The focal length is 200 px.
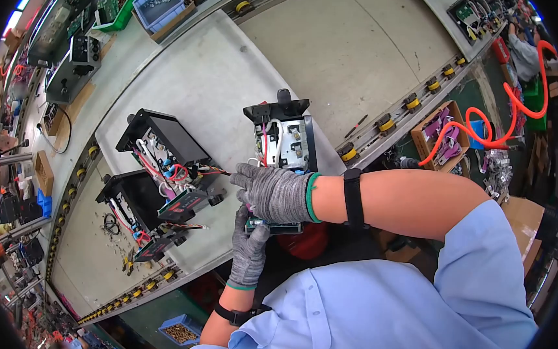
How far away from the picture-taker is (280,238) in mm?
989

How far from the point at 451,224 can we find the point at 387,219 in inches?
3.17

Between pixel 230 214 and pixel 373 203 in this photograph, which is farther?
pixel 230 214

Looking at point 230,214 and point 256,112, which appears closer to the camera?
point 256,112

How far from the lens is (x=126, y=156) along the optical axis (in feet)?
1.604

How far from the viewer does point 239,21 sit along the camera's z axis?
0.470 m

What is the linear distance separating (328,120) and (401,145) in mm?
228

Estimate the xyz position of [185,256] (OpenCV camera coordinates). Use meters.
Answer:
(-0.288, 0.256, 0.534)

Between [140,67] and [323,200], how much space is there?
63.1 cm

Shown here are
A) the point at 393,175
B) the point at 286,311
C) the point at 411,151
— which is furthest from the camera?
the point at 411,151

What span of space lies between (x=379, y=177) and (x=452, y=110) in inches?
20.43

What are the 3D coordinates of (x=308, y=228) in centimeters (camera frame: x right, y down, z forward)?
(14.0, 25.5, 92.3)

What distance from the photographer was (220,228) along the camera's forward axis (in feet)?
1.724

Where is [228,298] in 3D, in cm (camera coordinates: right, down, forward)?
(-10.1, 24.8, 33.6)

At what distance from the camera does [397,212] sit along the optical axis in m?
0.193

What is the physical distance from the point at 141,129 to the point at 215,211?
11.35 inches

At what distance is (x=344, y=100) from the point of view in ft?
1.779

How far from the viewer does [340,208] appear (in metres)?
0.239

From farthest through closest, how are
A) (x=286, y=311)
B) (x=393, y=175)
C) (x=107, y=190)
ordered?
1. (x=107, y=190)
2. (x=286, y=311)
3. (x=393, y=175)

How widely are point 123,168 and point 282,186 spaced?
535mm

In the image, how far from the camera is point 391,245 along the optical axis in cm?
111.5

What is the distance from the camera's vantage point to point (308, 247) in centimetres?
84.8
